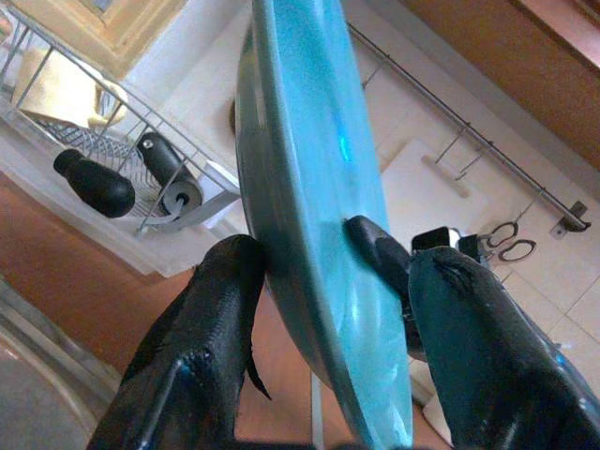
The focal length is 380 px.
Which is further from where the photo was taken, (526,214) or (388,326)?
(526,214)

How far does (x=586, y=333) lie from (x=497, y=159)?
0.43m

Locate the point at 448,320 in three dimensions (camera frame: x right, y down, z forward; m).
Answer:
(0.030, 0.019, 0.078)

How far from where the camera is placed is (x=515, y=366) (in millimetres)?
60

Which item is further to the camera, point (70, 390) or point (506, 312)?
point (70, 390)

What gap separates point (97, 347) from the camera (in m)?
0.25

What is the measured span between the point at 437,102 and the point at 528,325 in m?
0.81

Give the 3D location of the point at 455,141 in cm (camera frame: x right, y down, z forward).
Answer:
(32.1, -18.1, 79.3)

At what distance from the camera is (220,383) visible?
0.06m

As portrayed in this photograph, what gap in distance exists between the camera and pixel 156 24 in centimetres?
64.1

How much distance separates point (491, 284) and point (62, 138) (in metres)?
0.49

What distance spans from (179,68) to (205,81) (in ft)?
0.19

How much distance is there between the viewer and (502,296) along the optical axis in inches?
2.84

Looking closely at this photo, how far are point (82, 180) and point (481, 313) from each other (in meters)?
0.38

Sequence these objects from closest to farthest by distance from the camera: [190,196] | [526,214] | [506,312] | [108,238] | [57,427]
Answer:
[506,312] < [57,427] < [108,238] < [190,196] < [526,214]

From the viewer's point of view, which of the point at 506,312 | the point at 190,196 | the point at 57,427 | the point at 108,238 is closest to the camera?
the point at 506,312

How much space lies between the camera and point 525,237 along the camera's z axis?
2.655 ft

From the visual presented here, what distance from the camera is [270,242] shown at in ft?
0.28

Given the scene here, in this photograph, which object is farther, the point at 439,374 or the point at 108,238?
the point at 108,238

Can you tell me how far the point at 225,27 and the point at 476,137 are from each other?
0.58 m

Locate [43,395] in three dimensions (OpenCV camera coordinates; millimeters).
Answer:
(-138, 90, 199)

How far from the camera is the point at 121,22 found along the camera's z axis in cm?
61.6

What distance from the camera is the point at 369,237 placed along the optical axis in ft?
0.77
